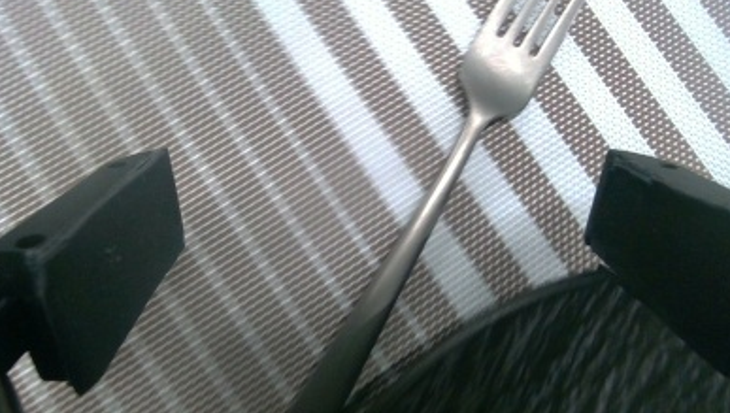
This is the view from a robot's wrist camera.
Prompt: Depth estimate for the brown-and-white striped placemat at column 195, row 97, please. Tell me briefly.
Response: Somewhere near 11.5 centimetres.

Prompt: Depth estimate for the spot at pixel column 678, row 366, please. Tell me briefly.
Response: Somewhere near 10.2 centimetres.

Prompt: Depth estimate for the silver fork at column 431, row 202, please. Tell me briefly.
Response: Somewhere near 11.6 centimetres.

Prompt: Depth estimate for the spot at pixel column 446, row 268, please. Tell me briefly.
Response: Somewhere near 11.6 centimetres.

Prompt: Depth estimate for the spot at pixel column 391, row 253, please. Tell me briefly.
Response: Somewhere near 11.4 centimetres.

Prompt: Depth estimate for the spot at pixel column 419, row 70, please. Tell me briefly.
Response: Somewhere near 12.2 centimetres.

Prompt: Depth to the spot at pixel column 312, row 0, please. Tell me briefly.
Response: About 12.1 centimetres from the camera.

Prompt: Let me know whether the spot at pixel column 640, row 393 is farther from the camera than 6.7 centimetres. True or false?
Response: True

